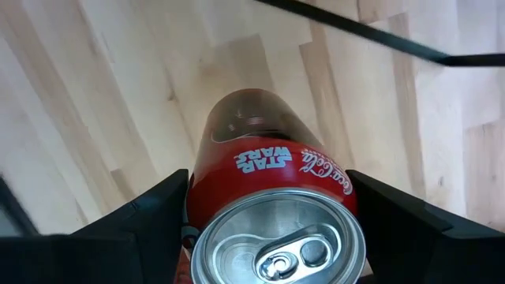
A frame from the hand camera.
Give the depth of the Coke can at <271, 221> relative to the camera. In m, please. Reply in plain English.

Somewhere near 0.075 m.

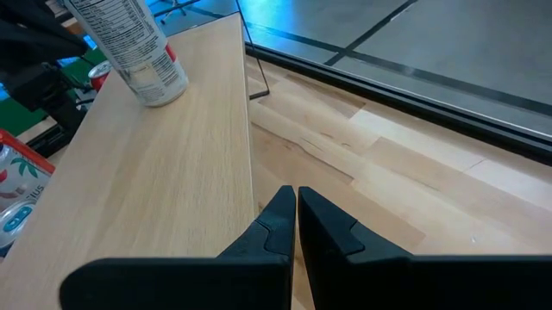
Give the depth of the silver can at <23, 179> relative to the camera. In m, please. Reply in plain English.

Somewhere near 0.320 m.

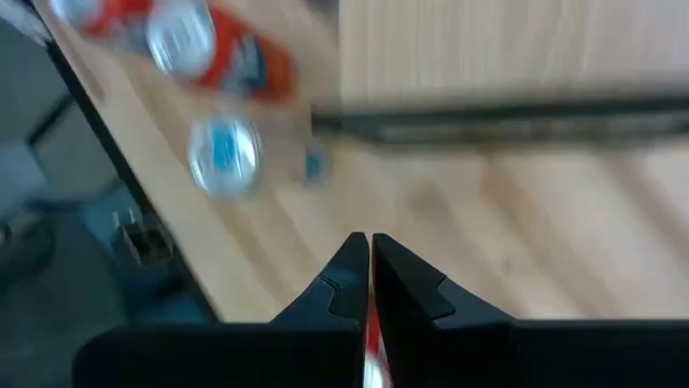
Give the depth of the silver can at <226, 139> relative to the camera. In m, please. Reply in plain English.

Somewhere near 0.218 m.

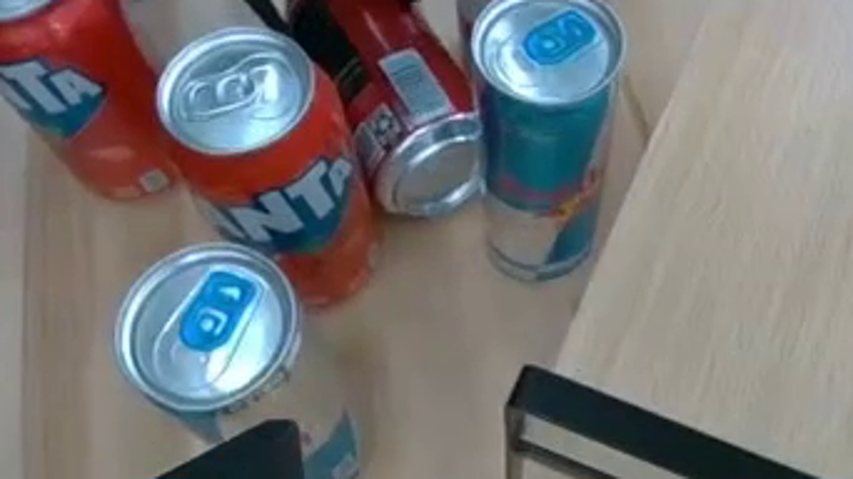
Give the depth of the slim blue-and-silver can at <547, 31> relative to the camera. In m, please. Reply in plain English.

Somewhere near 0.274 m.

